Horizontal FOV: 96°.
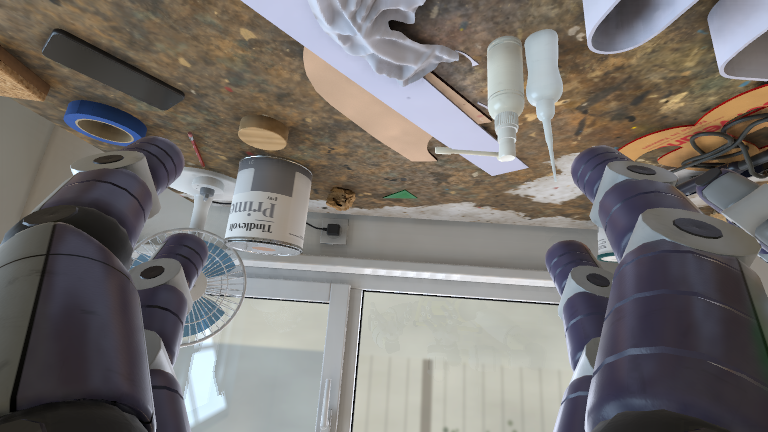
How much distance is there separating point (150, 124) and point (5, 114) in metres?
0.914

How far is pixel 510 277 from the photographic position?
1.008 m

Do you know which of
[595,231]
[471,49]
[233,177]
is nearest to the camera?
[471,49]

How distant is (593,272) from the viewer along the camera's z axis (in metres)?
0.182

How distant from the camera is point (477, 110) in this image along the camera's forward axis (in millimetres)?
506

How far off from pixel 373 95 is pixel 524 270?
2.451 ft

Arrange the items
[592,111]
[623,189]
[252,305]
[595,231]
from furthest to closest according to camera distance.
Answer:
[252,305] > [595,231] > [592,111] > [623,189]

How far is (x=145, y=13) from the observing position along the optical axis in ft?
1.259

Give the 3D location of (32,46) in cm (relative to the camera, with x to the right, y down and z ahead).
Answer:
(-45.2, -21.8, 44.9)

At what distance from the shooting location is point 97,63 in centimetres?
45.8

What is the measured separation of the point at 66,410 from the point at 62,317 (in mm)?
22

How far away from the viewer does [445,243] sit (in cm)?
110.0

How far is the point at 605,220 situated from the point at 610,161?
0.135 ft

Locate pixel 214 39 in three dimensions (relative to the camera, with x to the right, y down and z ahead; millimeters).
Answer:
(-201, -209, 414)

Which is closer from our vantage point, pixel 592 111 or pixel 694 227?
pixel 694 227

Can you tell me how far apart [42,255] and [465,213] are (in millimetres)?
976

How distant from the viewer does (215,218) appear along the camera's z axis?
114.0 centimetres

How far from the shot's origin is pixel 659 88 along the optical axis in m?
0.441

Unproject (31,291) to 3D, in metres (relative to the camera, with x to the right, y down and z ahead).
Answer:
(-0.071, 0.015, 0.071)

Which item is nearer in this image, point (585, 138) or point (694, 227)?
point (694, 227)

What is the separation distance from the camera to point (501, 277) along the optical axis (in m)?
1.010

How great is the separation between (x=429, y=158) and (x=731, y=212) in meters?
0.485

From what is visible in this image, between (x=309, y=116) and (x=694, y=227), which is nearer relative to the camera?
(x=694, y=227)
